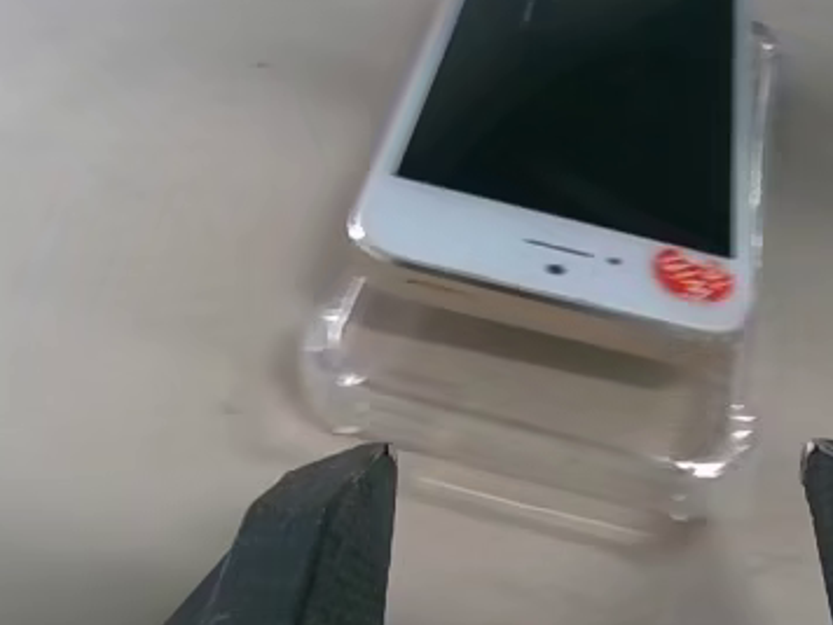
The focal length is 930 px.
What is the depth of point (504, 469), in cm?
11.7
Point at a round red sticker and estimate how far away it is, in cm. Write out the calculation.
Pixel: (703, 282)
Edges: (654, 263), (728, 291)
Span in pixels = √((728 − 654)² + (291 − 263)²) = 79 px
Real span ≈ 1.1 cm
Depth = focal length × real span ÷ span in pixels = 930 × 1.1 ÷ 79 = 12.9 cm
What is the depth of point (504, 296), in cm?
11.9
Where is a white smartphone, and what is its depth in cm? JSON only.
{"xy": [480, 186], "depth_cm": 12.9}
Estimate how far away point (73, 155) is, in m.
0.14
